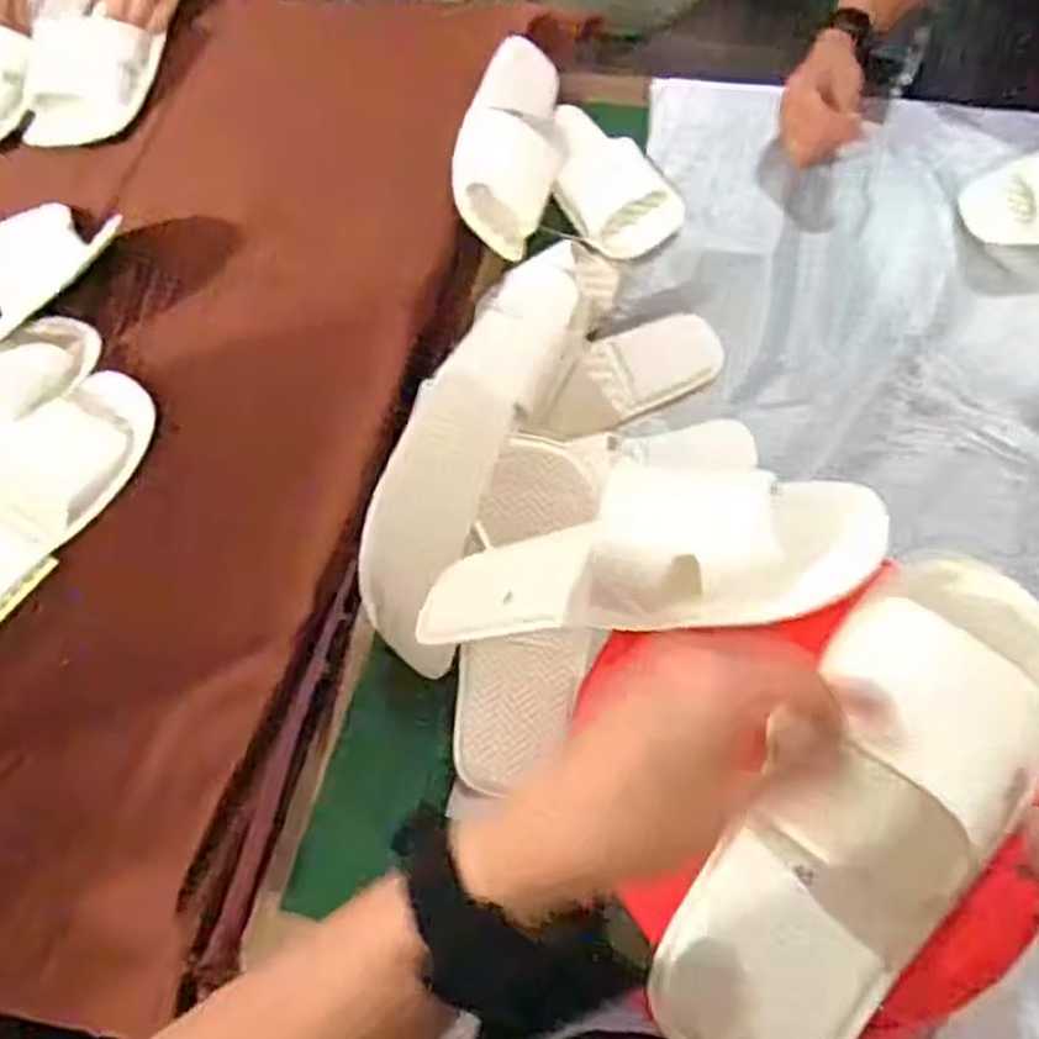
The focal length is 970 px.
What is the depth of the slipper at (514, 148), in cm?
97.3
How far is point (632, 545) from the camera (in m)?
0.508
